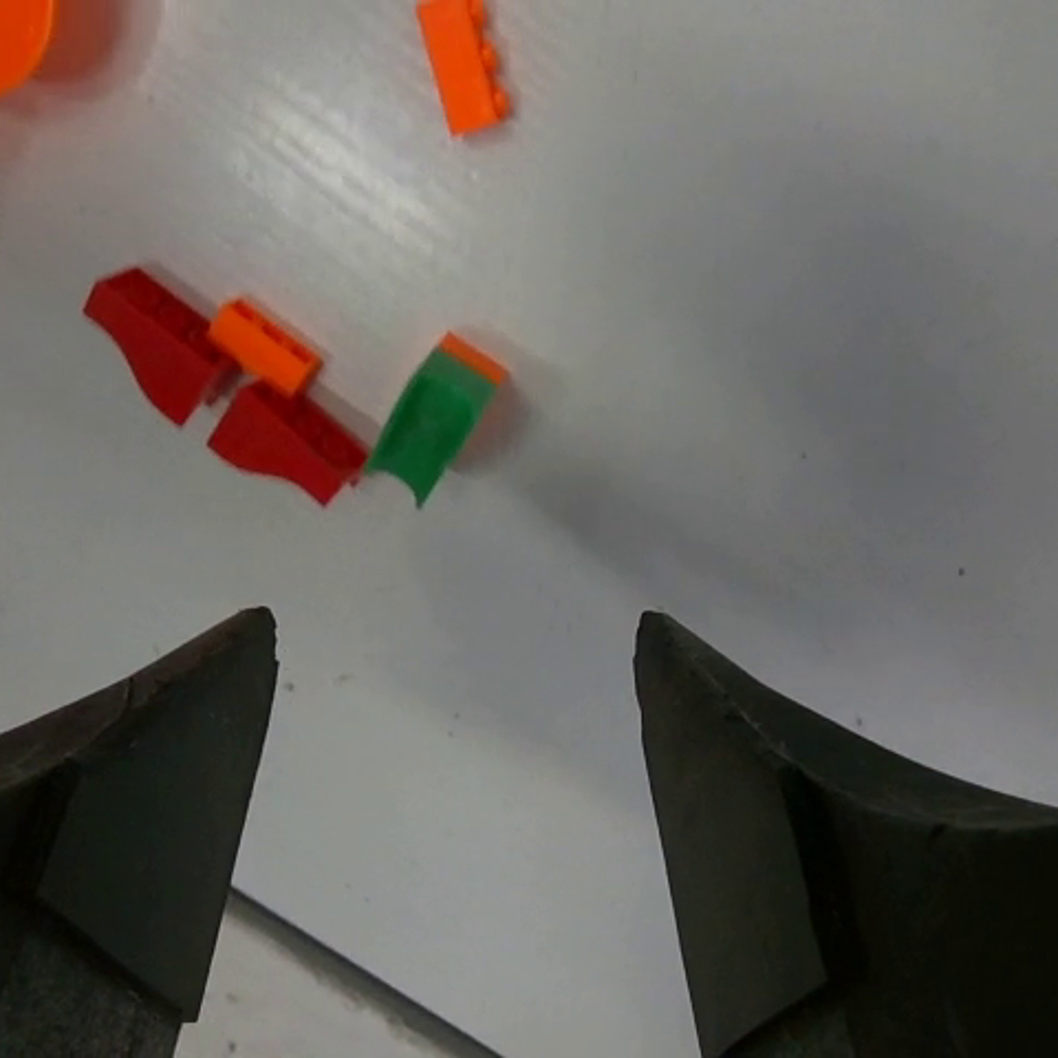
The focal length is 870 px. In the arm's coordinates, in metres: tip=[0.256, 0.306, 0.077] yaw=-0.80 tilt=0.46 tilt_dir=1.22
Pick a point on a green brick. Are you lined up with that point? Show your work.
Green brick: at (433, 433)
Spot straight below the gripper: (521, 481)
Error right in the picture ≈ -0.014 m
Error up in the picture ≈ 0.020 m
Picture right, in the arm's axes = (cos(yaw), sin(yaw)) = (cos(-0.80), sin(-0.80)) = (0.697, -0.717)
Picture up, in the arm's axes = (-sin(yaw), cos(yaw)) = (0.717, 0.697)
Move = error right × picture right + error up × picture up = -0.014 × (0.697, -0.717) + 0.020 × (0.717, 0.697) = (0.005, 0.024) m
Goal = tip + move = (0.256, 0.306) + (0.005, 0.024) = (0.261, 0.330) m
Length of the move = √(0.005² + 0.024²) = 0.025 m
Lined up (within 0.02 m)? 0.025 ≥ 0.02, so no
